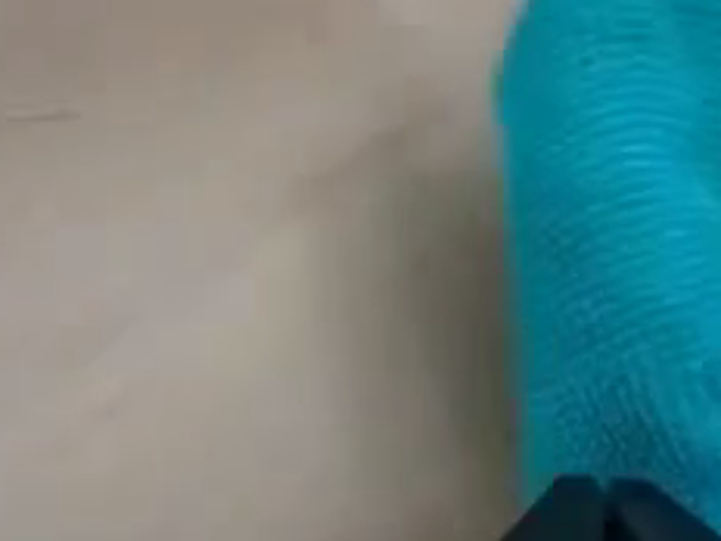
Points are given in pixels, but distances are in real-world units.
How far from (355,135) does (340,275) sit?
0.051 ft

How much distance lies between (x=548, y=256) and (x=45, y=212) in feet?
0.15

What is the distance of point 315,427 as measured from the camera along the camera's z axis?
83 millimetres

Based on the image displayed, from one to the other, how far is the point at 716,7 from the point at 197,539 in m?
0.08

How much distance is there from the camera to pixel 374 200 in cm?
9.9

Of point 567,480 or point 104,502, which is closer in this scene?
point 104,502

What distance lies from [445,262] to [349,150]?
0.047 ft

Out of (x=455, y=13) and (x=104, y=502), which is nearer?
(x=104, y=502)

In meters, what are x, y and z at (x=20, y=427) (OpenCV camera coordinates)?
(-0.023, 0.011, 0.072)

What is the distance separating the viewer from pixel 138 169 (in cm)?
8.9

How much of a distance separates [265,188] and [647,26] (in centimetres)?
4.5

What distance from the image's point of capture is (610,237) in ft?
0.32

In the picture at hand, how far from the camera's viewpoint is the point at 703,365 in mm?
95

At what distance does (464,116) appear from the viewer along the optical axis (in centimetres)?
10.8

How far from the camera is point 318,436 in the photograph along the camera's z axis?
0.270ft

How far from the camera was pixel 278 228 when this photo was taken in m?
0.09

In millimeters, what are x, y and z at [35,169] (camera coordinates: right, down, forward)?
(-25, -8, 84)

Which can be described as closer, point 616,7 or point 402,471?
point 402,471

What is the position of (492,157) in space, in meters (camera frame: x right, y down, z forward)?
(0.014, -0.012, 0.105)

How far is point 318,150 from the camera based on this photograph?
0.10 meters
